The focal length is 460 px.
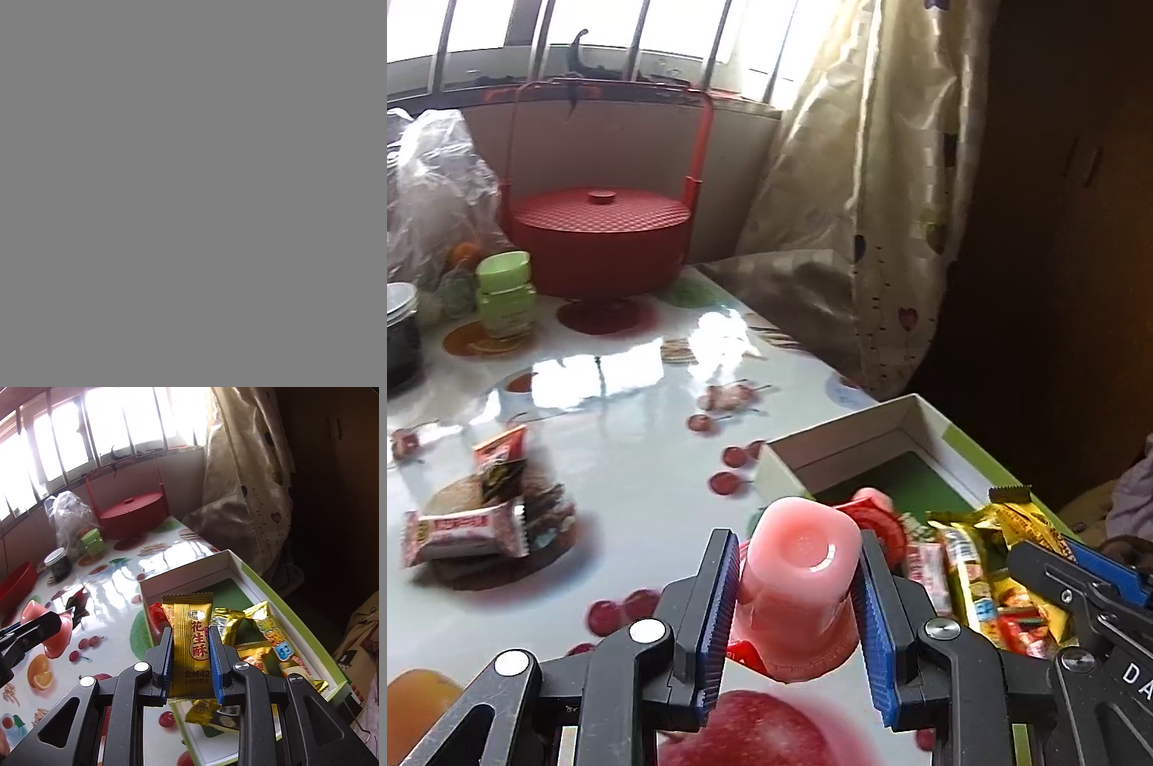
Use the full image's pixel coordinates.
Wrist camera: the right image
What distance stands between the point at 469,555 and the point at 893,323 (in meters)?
0.670

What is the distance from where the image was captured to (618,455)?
27.5 cm

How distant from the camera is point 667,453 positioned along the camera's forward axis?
28.6 centimetres

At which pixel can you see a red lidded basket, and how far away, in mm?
[601, 234], 405 mm

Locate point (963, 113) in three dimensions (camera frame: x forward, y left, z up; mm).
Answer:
(581, -296, 434)

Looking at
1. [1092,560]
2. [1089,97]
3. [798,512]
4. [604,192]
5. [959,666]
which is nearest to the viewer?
[959,666]

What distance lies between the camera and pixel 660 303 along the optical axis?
45.6cm

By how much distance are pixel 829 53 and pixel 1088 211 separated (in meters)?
0.575

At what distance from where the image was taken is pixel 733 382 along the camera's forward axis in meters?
0.367

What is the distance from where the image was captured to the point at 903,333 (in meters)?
0.730

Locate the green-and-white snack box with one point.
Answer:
(930, 428)

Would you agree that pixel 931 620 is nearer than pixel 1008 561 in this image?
Yes

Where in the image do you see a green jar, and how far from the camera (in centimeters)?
(506, 294), 33.6 centimeters

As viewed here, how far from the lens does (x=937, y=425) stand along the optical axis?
0.328 meters

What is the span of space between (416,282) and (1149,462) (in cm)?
118.3

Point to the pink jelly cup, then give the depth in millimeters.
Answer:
(801,582), 90 millimeters

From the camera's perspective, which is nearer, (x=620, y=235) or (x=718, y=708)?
(x=718, y=708)

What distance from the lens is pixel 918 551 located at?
236 mm

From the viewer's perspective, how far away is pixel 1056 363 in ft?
2.698

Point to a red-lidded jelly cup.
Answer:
(878,516)

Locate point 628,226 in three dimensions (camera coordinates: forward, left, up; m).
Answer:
(0.428, 0.143, 0.161)

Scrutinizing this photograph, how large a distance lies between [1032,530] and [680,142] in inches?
27.59

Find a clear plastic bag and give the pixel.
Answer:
(422, 190)
